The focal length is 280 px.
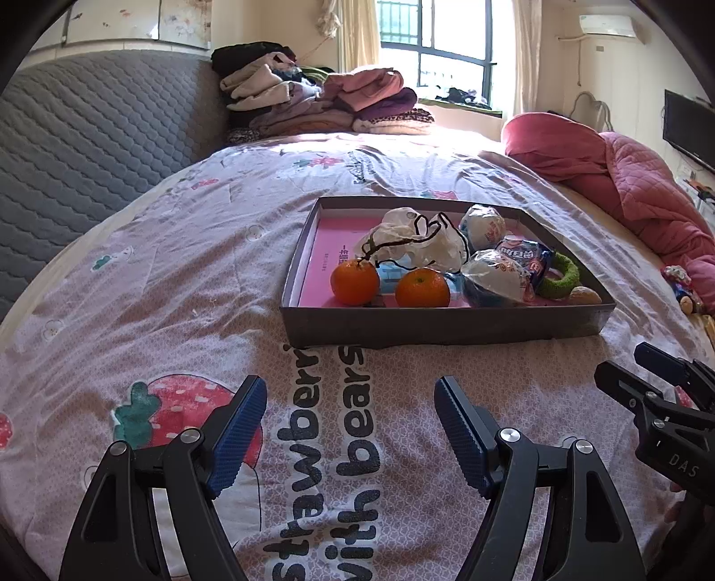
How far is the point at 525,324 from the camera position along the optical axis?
180 millimetres

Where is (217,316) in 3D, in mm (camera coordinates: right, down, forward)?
(-117, 9, 217)

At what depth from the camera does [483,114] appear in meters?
2.15

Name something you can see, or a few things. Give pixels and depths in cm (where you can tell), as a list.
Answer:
- green ring [562,283]
- shallow grey box [447,326]: 18.1 cm
- blue snack pack [523,259]
- white drawstring pouch [416,242]: 17.9 cm
- pink quilt [626,179]
- grey padded headboard [90,134]

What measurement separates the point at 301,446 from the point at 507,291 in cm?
16.4

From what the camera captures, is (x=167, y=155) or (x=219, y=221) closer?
(x=219, y=221)

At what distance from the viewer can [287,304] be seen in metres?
0.19

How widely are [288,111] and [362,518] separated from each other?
1384 millimetres

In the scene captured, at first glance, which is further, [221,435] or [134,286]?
[134,286]

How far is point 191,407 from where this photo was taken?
14.4 centimetres

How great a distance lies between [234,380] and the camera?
167 millimetres

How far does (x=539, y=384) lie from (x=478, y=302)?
7.6 centimetres

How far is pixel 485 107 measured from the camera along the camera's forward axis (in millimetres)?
2171

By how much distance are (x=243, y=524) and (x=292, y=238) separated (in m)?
0.29

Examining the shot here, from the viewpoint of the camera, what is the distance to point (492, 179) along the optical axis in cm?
52.9

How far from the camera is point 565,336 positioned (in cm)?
19.2

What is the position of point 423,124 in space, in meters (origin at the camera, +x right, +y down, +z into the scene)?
(0.329, -0.856, 1.059)

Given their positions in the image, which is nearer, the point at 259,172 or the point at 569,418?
the point at 569,418
